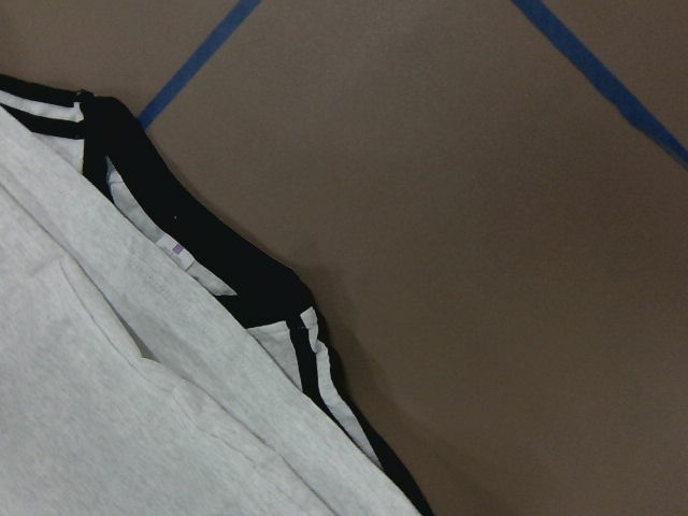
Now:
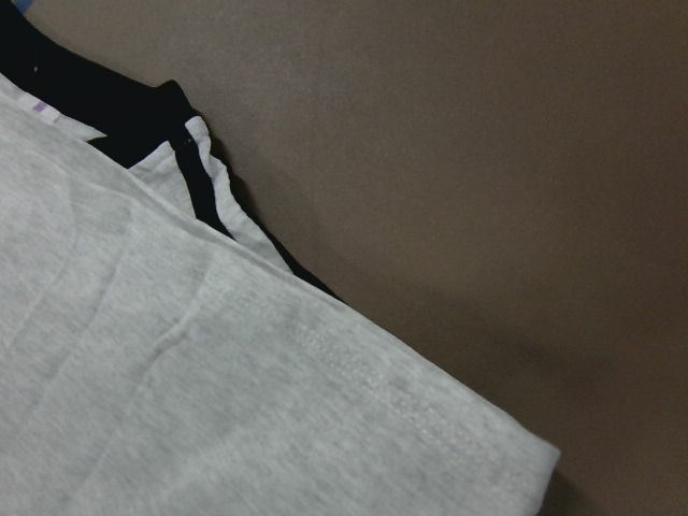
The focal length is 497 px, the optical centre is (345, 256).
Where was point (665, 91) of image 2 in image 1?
[624, 377]
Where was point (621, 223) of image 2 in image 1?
[560, 460]
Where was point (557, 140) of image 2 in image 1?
[534, 386]
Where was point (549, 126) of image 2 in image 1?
[531, 374]
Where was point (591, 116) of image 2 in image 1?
[564, 377]
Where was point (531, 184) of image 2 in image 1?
[506, 412]
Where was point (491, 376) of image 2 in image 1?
out of view
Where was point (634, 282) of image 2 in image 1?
[556, 501]
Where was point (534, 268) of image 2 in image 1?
[491, 470]
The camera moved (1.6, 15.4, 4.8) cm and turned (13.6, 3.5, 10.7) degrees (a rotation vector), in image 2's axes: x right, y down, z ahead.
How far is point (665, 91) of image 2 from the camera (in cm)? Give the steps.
Match in image 1: (624, 377)
Lens distortion: small
Without the rotation = (624, 377) rotated by (-13.6, -3.5, -10.7) degrees = (634, 449)
Shift in y = 449 − 91 = 358 px
Pixels from centre = 449 − 256 = 193 px
Depth = (focal length × move down − pixels from centre × move ahead) ÷ shift = (497 × 15.4 − 193 × 4.8) ÷ 358 = (7653.8 − 926.4) ÷ 358 = 6727.4 ÷ 358 = 18.8 cm
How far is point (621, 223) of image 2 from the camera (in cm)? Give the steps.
Match in image 1: (560, 460)
Lens distortion: small
Without the rotation = (560, 460) rotated by (-13.6, -3.5, -10.7) degrees = (598, 558)
Shift in y = 558 − 223 = 335 px
Pixels from centre = 558 − 256 = 302 px
Depth = (focal length × move down − pixels from centre × move ahead) ÷ shift = (497 × 15.4 − 302 × 4.8) ÷ 335 = (7653.8 − 1449.6) ÷ 335 = 6204.2 ÷ 335 = 18.5 cm
